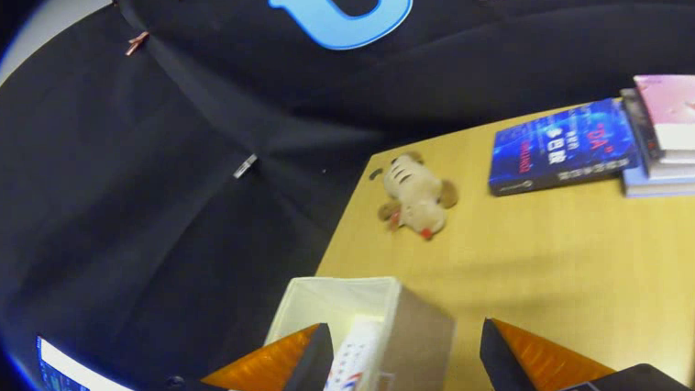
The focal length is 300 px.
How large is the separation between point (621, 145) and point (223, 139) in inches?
46.79

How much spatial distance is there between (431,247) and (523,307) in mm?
222

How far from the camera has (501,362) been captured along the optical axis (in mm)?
97

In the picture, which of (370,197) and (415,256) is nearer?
(415,256)

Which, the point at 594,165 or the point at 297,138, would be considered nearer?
the point at 594,165

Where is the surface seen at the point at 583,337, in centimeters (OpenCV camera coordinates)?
(27.4, 19.8, 23.9)

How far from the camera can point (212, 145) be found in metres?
1.047

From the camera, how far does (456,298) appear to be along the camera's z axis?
0.413 m

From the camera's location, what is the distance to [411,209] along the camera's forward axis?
0.554m

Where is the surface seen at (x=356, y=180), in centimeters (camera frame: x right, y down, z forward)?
(3.2, -6.7, 115.7)

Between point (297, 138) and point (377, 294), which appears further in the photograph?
point (297, 138)

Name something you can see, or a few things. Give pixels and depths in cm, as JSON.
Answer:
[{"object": "open storage box", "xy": [378, 367], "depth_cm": 23.9}, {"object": "wooden table", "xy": [591, 252], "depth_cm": 30.8}]

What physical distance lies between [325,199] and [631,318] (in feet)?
3.565

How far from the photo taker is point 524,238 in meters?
0.406

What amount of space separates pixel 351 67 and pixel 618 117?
66.6 centimetres

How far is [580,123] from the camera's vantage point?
409mm

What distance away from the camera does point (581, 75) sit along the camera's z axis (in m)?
0.495

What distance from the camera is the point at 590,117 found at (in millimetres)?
400
